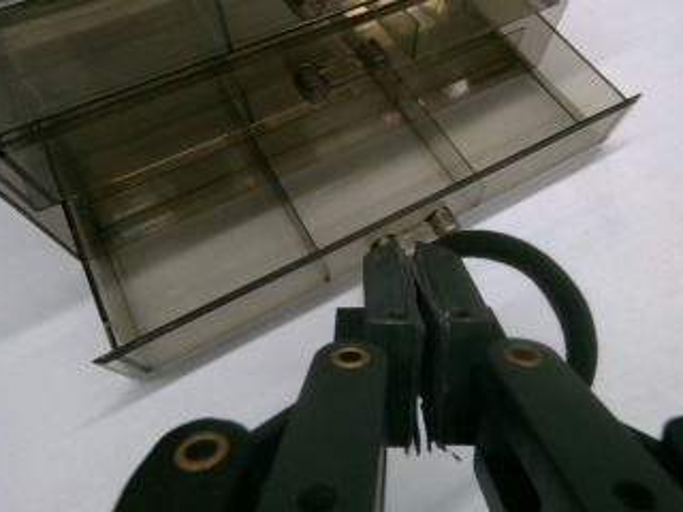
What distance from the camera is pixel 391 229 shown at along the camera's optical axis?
0.170 metres

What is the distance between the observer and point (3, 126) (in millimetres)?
130

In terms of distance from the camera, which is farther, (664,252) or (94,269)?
(664,252)

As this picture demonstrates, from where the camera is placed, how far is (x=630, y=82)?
0.235 metres

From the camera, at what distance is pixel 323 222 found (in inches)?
7.87

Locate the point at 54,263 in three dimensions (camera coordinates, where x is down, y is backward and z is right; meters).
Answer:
(0.003, -0.193, -0.117)

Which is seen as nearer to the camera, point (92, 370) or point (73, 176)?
point (73, 176)

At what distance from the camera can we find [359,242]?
165 millimetres

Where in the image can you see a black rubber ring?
(560,299)

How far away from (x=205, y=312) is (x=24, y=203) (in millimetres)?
69

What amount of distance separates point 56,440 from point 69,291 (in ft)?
0.185

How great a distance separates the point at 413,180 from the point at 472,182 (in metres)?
0.041

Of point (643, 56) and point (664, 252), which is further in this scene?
point (643, 56)

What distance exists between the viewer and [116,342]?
0.148 m

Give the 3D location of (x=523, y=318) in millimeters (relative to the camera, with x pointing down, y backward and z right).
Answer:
(25, -182, 73)

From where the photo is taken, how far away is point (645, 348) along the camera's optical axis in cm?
17.6

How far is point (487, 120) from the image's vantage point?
22.2 cm

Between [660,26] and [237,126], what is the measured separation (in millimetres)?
247
